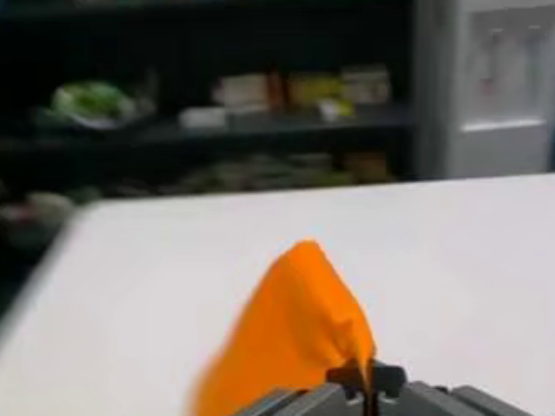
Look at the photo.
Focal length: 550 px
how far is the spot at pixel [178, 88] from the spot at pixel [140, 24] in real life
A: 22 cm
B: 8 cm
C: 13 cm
A
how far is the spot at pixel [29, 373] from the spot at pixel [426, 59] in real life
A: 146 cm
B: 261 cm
A
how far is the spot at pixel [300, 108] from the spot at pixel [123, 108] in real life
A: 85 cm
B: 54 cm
B
